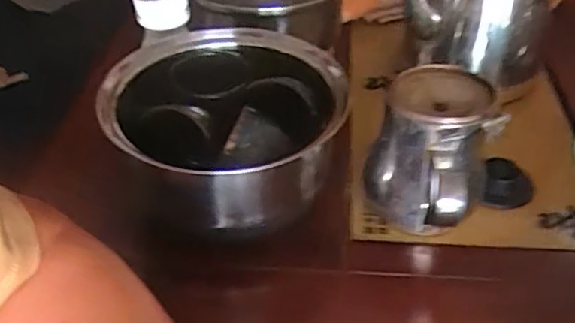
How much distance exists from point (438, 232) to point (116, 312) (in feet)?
0.769

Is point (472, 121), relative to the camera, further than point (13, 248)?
Yes

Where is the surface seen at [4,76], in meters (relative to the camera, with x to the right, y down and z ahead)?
(-0.369, -0.110, 0.798)

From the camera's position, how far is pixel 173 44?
0.460 metres

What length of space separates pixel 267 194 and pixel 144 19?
189 millimetres

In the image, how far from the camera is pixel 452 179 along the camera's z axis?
0.374m

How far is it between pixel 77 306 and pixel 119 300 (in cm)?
2.1

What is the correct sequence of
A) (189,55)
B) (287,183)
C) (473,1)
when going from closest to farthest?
(287,183)
(189,55)
(473,1)

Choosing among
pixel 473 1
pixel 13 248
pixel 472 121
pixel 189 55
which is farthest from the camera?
pixel 473 1

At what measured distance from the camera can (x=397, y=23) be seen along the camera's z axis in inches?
27.03

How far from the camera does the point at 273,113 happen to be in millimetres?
396

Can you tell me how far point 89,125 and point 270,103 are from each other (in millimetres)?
613

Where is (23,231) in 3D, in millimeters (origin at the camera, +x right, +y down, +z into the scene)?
(-139, 37, 321)

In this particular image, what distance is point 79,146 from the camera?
0.939m

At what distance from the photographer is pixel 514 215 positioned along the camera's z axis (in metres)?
0.457

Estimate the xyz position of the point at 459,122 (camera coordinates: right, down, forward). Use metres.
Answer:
(0.105, -0.024, 0.366)

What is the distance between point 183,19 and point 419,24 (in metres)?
0.216

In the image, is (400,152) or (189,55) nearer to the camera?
(400,152)

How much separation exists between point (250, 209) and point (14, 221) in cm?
14.0

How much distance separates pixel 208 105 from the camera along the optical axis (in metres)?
0.412

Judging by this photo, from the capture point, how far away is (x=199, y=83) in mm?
439

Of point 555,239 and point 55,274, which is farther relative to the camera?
point 555,239

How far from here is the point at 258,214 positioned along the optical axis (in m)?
0.399
